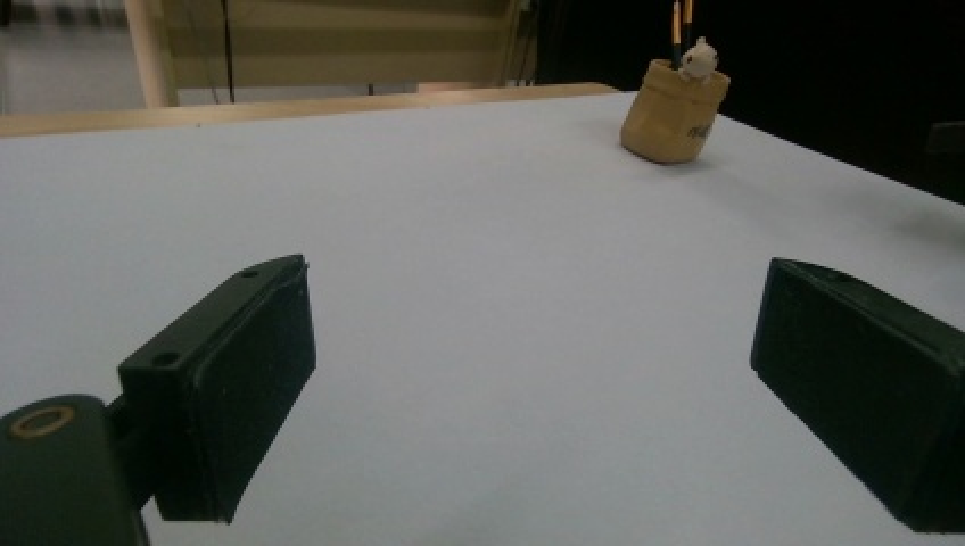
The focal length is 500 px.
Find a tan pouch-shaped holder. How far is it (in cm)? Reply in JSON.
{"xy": [667, 121], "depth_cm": 43.5}
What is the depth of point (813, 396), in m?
0.087
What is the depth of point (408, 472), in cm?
16.5
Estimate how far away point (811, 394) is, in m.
0.088
